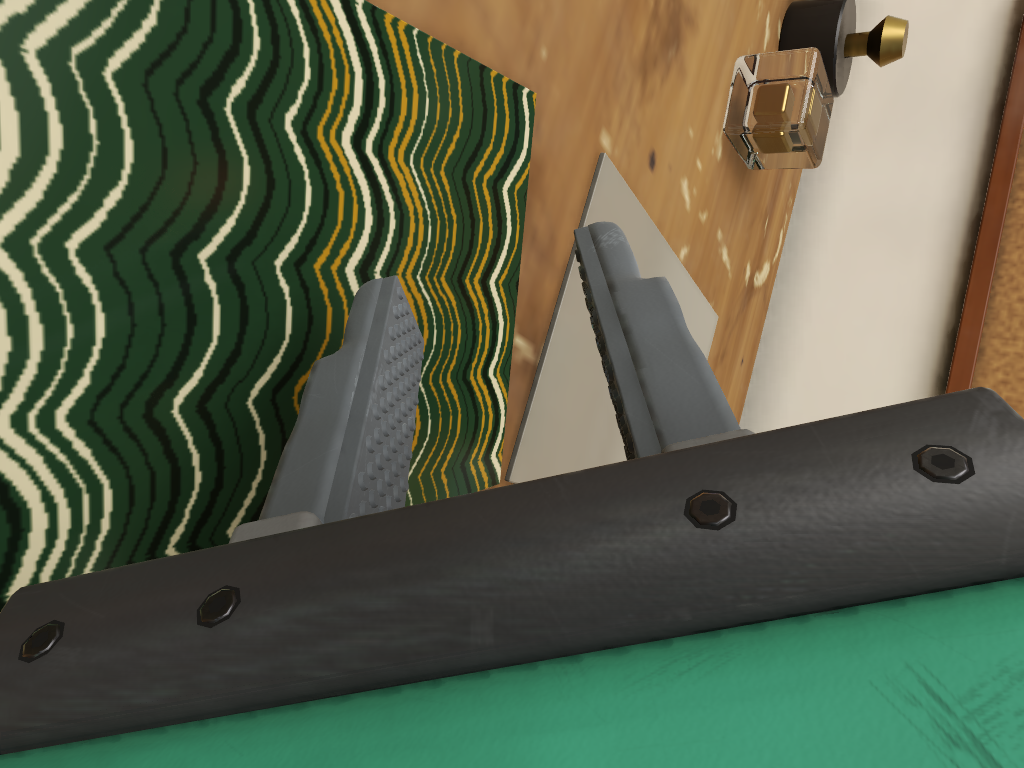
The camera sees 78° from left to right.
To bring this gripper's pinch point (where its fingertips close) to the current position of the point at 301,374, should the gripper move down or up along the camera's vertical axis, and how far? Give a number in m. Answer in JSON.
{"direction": "down", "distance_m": 0.020}

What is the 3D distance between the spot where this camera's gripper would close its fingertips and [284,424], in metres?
0.07

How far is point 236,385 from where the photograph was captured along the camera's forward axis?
0.504 feet

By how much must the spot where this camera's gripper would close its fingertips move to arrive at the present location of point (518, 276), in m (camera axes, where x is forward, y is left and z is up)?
(0.092, -0.007, 0.018)

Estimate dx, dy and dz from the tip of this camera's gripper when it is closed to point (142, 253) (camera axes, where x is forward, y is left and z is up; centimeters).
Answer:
(-2.0, 7.2, 0.4)

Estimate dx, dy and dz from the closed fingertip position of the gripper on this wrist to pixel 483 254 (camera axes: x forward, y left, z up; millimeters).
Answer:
(72, 6, 23)

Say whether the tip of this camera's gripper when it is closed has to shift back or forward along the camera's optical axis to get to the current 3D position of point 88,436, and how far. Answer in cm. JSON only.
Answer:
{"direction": "back", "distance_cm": 2.2}

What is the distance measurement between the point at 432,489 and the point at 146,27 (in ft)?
0.50

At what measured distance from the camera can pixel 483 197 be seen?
0.22 meters

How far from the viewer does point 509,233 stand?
0.23m

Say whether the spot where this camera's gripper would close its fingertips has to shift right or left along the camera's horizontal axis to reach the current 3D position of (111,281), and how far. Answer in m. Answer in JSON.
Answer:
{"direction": "left", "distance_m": 0.076}

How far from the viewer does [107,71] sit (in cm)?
12.0

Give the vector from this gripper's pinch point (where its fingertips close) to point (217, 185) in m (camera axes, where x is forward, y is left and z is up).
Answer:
(-0.009, 0.062, 0.021)

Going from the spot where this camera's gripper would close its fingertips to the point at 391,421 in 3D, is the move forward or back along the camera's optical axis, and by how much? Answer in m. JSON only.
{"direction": "back", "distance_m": 0.033}

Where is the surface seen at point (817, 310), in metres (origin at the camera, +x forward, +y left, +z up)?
(0.588, -0.283, 0.068)

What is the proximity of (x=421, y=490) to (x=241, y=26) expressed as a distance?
0.14 metres

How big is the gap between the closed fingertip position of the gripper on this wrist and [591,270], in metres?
0.03

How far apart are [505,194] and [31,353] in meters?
0.15

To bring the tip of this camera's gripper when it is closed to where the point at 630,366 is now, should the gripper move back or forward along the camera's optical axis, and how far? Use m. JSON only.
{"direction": "back", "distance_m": 0.051}

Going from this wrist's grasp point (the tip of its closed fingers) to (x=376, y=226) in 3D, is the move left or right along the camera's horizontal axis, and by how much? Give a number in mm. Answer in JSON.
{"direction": "left", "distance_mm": 35}
